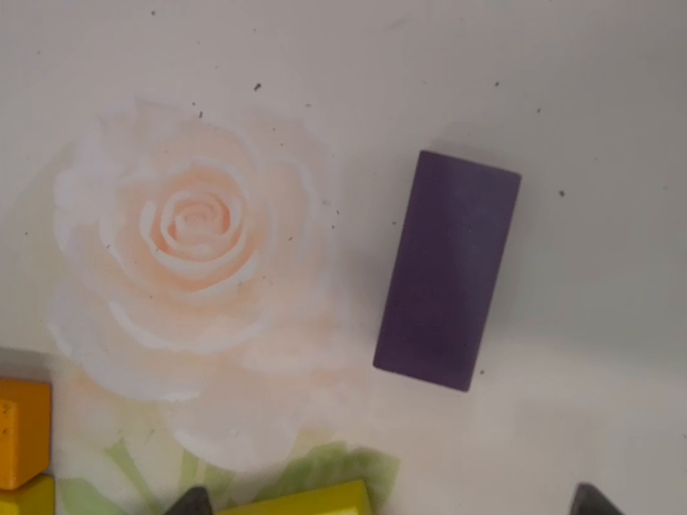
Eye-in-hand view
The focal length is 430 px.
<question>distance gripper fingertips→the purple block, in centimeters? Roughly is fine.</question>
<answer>6</answer>
